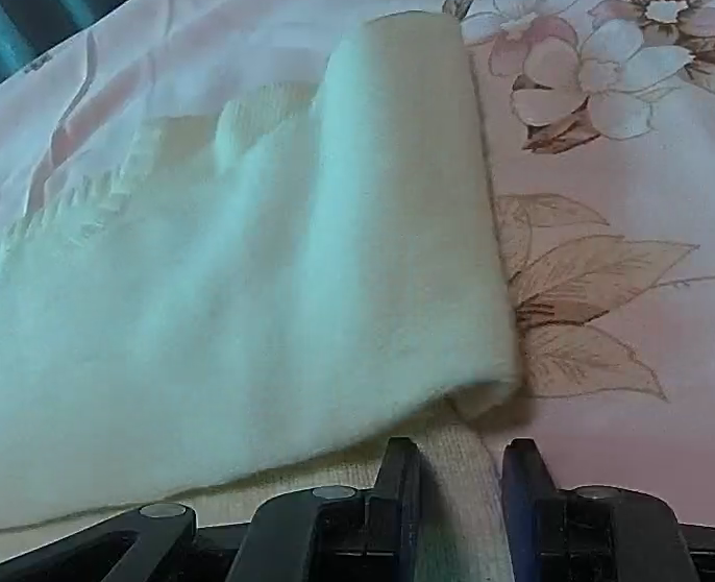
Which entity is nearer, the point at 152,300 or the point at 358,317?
the point at 358,317

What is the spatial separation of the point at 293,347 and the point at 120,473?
0.055 metres

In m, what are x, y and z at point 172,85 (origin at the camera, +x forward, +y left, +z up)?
(0.355, 0.090, 0.097)

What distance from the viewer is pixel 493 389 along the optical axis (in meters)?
0.150

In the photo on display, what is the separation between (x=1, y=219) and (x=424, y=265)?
0.816ft

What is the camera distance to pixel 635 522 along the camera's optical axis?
85 millimetres

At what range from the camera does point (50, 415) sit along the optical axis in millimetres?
224

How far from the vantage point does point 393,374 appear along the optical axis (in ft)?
0.507

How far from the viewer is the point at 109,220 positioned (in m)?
0.288

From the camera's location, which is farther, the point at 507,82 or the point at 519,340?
the point at 507,82

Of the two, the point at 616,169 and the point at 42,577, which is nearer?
the point at 42,577

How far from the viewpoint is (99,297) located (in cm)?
25.4

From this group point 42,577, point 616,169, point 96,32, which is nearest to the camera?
point 42,577

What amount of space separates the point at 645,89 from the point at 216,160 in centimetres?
15.4

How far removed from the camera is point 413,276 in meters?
0.187

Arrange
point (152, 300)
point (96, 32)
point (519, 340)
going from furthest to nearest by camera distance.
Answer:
point (96, 32)
point (152, 300)
point (519, 340)

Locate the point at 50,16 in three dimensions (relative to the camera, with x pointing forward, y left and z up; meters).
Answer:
(1.435, 0.641, 0.549)

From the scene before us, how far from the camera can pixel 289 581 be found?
76mm

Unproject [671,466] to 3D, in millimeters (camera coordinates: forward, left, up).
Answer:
(136, -59, -34)

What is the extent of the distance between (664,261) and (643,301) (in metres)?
0.012

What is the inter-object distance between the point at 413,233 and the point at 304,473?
7.2 cm

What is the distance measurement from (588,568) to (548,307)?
0.094 metres

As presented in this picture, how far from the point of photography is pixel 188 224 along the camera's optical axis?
0.257m
